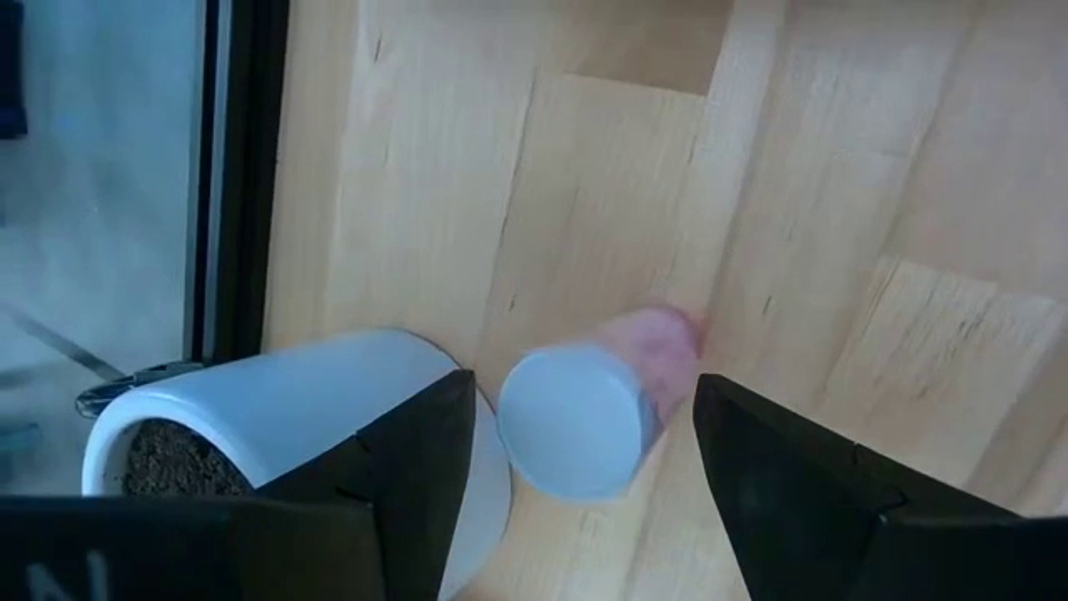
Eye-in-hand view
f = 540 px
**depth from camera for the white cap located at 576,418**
Estimated at 9.3 cm.

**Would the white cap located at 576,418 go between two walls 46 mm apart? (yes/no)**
Yes

